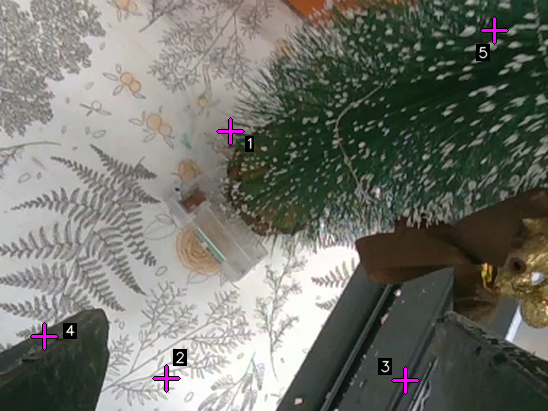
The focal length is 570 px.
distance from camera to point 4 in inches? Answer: 4.7in
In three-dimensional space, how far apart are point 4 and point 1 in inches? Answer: 13.2in
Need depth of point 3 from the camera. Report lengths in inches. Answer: 17.9in
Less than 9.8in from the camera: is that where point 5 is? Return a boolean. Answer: true
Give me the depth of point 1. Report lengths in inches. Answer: 17.4in
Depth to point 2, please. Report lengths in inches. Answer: 14.9in
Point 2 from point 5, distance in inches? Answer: 12.3in
